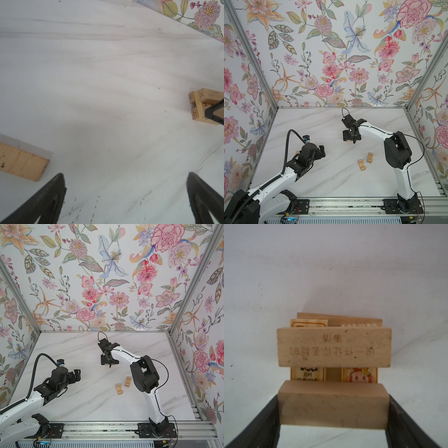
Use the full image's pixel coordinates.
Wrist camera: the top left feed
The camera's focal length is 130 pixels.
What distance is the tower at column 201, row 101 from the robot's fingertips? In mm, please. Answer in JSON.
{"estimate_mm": 246}

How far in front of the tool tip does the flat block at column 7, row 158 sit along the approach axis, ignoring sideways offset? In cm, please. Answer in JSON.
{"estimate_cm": 4.6}

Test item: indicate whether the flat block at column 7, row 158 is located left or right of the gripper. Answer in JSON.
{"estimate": "left"}

